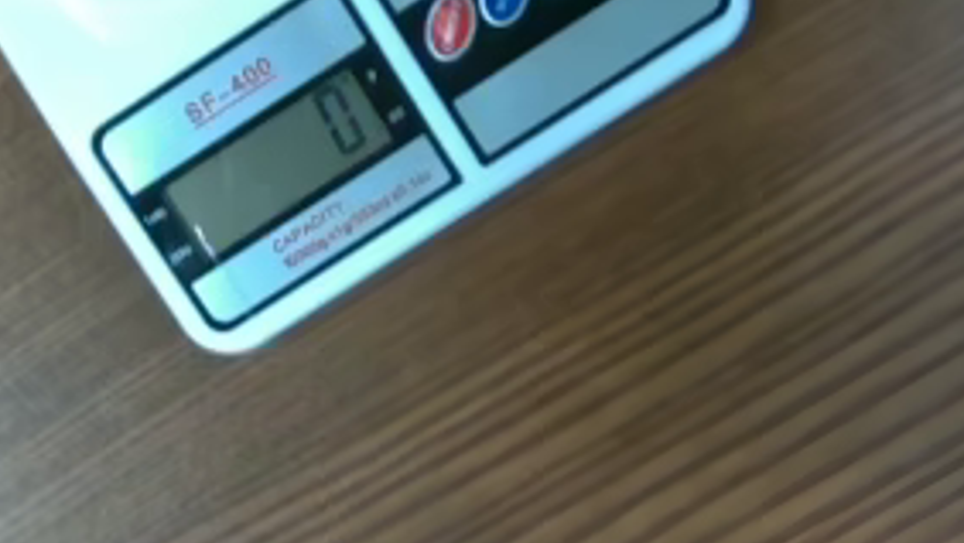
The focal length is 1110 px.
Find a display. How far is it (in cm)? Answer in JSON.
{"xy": [319, 134], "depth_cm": 25.5}
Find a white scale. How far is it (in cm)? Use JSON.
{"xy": [319, 35], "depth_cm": 25.2}
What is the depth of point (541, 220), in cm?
27.2
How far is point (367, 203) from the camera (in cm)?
25.7
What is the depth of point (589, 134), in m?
0.27
